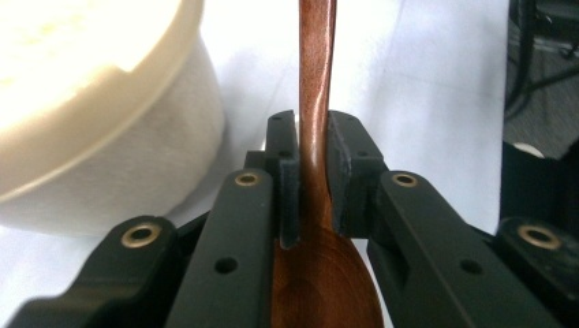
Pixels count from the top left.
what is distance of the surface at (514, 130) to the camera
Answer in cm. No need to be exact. Roughly 90 cm.
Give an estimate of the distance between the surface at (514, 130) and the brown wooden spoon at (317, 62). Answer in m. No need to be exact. Roughly 1.05 m.
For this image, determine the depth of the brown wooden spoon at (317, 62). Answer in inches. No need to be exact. Roughly 4 in.
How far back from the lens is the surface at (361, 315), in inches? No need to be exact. Roughly 4 in.
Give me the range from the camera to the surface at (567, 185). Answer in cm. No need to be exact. Roughly 32 cm.
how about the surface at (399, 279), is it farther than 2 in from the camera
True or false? True.
